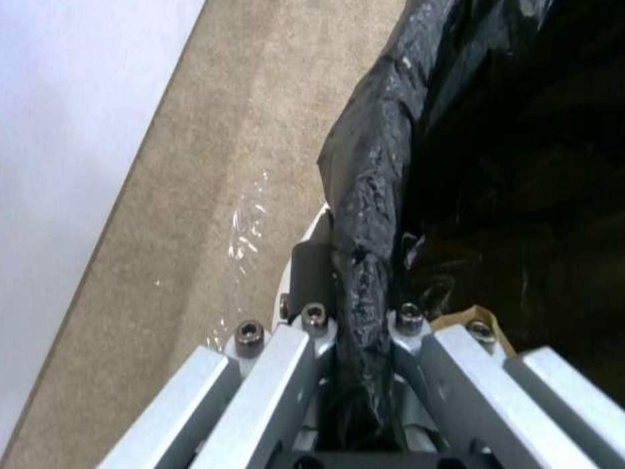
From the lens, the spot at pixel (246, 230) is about 51.4 centimeters away.
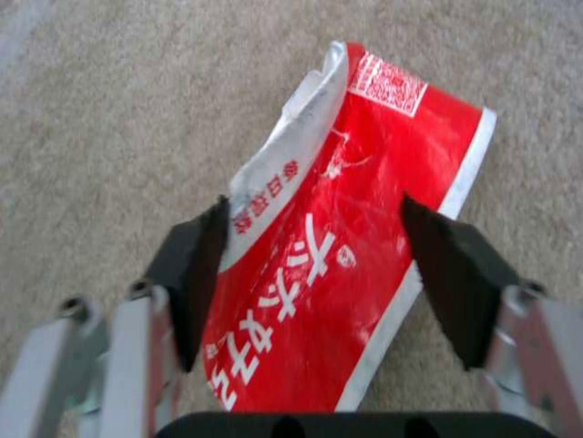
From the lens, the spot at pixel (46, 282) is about 20.2 centimeters away.
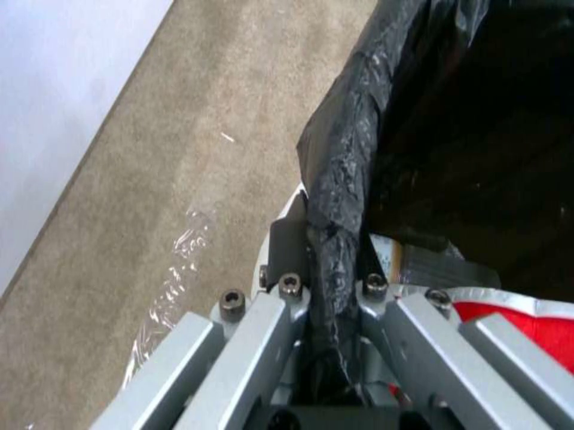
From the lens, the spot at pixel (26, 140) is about 35.0 centimeters away.
